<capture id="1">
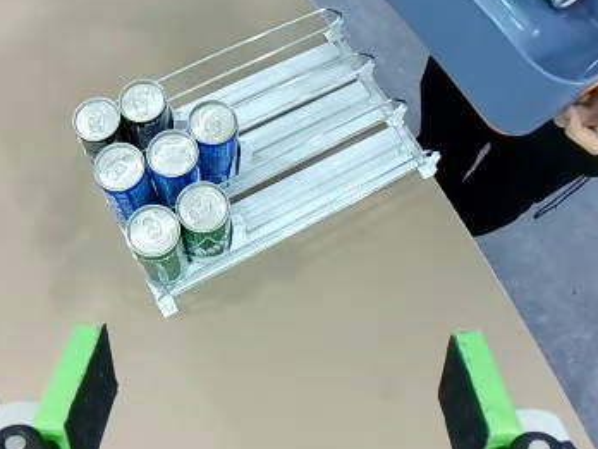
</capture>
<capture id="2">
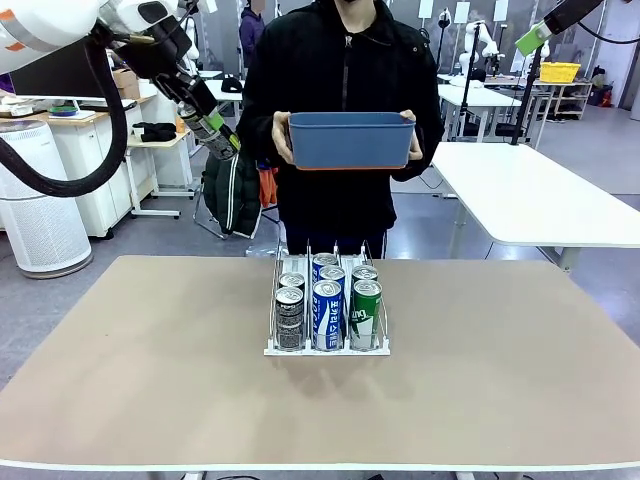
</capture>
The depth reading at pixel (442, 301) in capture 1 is 72cm.
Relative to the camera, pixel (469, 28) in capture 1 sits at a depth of 47cm.
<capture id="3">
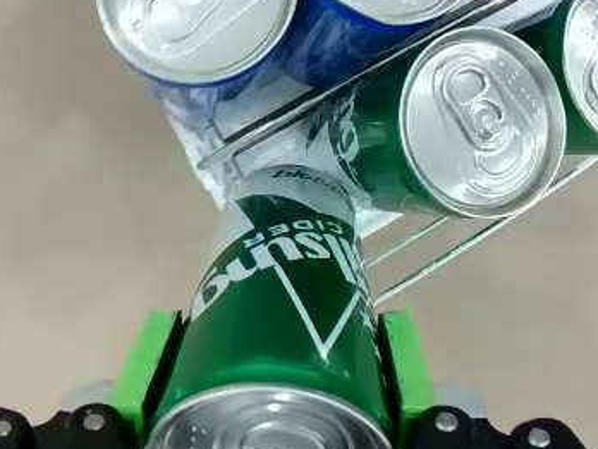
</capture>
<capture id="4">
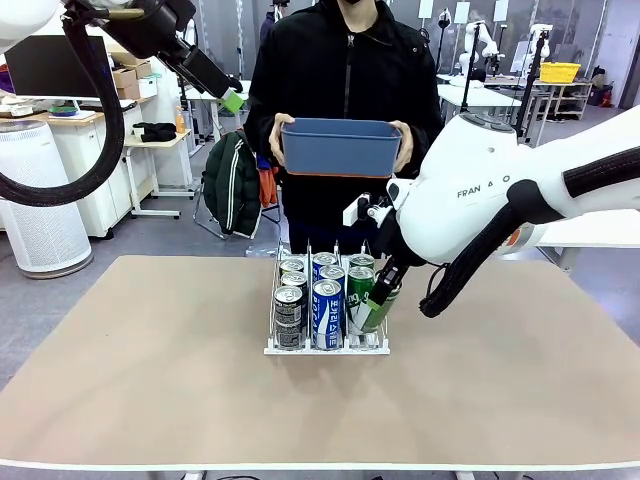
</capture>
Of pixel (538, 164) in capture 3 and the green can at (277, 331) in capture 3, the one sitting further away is pixel (538, 164) in capture 3.
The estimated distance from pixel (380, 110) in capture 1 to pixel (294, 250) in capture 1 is 22cm.
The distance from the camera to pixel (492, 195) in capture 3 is 16cm.
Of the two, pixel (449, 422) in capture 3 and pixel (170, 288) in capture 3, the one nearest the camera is pixel (449, 422) in capture 3.
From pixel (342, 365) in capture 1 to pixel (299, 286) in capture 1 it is 10cm.
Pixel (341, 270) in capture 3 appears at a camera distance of 14cm.
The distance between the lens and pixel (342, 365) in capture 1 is 69cm.
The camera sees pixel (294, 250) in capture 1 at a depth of 73cm.
